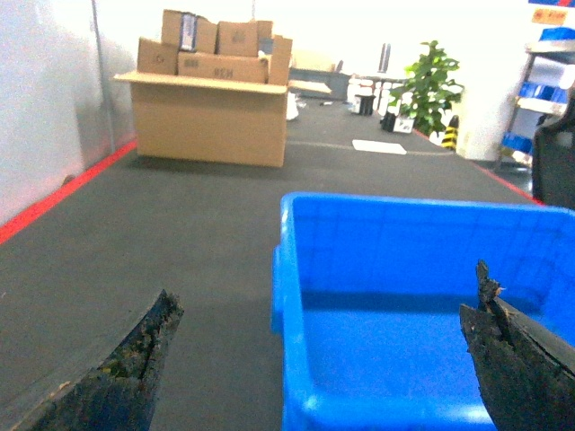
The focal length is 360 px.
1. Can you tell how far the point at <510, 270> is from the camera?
56.2 centimetres.
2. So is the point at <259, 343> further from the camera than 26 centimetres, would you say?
Yes.
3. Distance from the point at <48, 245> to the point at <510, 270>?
78.3 centimetres.
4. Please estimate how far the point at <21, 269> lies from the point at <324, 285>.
48.6 centimetres.
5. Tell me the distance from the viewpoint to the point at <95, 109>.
103.1 centimetres.
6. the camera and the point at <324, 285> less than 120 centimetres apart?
Yes.
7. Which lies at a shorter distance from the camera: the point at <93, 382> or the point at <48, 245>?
The point at <93, 382>.
